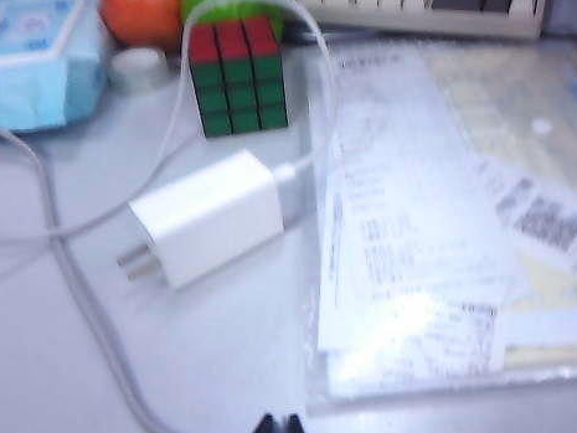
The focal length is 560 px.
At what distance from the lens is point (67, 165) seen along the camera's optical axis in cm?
38.8

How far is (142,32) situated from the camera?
1.490ft

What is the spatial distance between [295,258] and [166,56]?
25.8cm

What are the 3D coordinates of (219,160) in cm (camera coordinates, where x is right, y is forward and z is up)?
(-4.5, 37.4, 3.7)

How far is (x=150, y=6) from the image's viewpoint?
443 mm

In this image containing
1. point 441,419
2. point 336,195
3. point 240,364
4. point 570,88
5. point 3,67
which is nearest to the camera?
point 441,419

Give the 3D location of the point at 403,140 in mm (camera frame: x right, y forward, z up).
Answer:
(72, 346, 47)

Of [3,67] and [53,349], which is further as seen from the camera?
[3,67]

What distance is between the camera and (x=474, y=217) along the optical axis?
0.946ft

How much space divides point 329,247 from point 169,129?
0.547 ft

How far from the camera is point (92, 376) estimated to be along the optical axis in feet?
0.865

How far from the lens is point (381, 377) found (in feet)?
0.776

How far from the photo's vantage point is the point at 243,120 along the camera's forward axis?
0.385 meters

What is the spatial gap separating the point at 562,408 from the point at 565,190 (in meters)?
0.123

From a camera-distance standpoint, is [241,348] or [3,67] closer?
[241,348]

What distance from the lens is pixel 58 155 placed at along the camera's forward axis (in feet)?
1.303

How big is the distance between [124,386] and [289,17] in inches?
13.16

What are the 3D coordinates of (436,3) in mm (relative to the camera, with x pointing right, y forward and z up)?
(116, 433, 168)

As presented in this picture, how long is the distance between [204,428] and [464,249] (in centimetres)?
14.5

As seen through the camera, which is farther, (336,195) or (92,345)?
(336,195)

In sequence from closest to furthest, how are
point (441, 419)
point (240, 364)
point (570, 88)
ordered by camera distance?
point (441, 419)
point (240, 364)
point (570, 88)

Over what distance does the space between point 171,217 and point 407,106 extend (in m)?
0.185

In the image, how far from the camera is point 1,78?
39.4 centimetres
